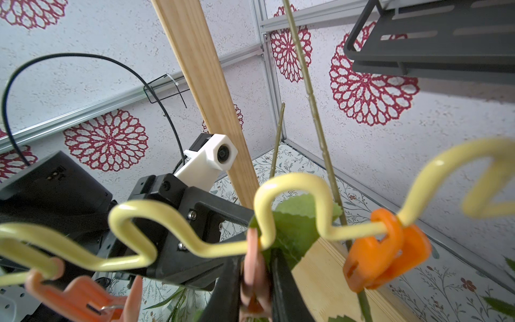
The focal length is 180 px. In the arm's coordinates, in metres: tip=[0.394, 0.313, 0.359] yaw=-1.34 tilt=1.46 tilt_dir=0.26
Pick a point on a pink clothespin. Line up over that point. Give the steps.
Pink clothespin: pixel (250, 274)
Going straight down, the gripper lands at: (256, 260)
Gap right in the image: about 0.000 m
Gap up in the image: about -0.012 m
Image right, in the arm's axes = (cos(yaw), sin(yaw)) = (cos(-1.34), sin(-1.34)) = (0.229, -0.973)
Image up, in the arm's axes = (-sin(yaw), cos(yaw)) = (0.973, 0.229)
Move = gap right * image right + gap up * image up = 0.000 * (0.229, -0.973) + (-0.012) * (0.973, 0.229) = (-0.012, -0.003) m
New position = tip + move = (0.394, 0.313) + (-0.012, -0.003) = (0.382, 0.310) m
Distance to move = sqrt((-0.012)^2 + (-0.003)^2) = 0.012 m
Lined up before moving (within 0.02 m)? 0.012 < 0.02, so yes
